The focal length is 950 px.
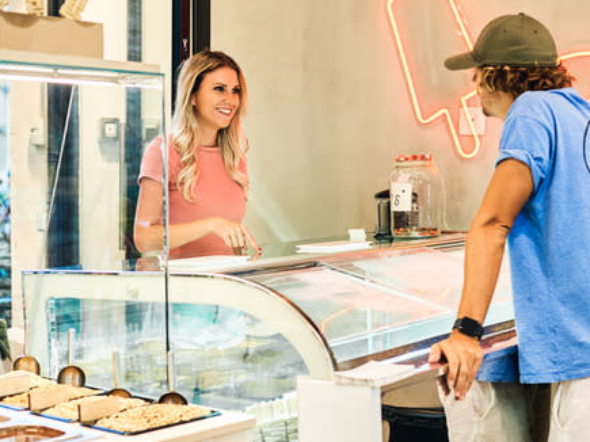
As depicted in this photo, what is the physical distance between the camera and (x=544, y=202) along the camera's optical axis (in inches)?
87.7

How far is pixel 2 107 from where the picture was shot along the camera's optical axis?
2302 mm

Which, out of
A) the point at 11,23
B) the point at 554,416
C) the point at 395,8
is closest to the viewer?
the point at 11,23

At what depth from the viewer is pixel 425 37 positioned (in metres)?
4.41

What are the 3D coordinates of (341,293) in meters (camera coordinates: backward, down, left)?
(-2.54, 0.19, -0.12)

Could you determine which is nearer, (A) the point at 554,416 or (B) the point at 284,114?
(A) the point at 554,416

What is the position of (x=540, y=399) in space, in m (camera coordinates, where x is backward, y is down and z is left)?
(-2.61, 0.48, -0.65)

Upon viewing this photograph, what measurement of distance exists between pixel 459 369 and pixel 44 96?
44.7 inches

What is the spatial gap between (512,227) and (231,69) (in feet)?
4.96

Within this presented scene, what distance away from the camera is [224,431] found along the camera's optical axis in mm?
2033

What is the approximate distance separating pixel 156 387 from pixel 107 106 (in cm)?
68

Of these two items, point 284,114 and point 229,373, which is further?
point 284,114

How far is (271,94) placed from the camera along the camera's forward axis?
4987 millimetres

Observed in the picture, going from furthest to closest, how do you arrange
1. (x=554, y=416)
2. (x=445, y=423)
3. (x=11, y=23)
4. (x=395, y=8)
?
(x=395, y=8)
(x=445, y=423)
(x=554, y=416)
(x=11, y=23)

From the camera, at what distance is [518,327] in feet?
7.58

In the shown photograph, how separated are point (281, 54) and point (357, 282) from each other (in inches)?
98.5

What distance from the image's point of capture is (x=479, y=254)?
217cm

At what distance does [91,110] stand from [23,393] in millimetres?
685

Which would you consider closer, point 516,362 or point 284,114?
point 516,362

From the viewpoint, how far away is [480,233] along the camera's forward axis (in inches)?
85.9

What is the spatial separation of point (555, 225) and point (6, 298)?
4.45ft

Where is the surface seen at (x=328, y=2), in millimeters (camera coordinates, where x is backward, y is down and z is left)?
(-4798, -1103, -170)

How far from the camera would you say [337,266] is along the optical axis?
9.10 ft
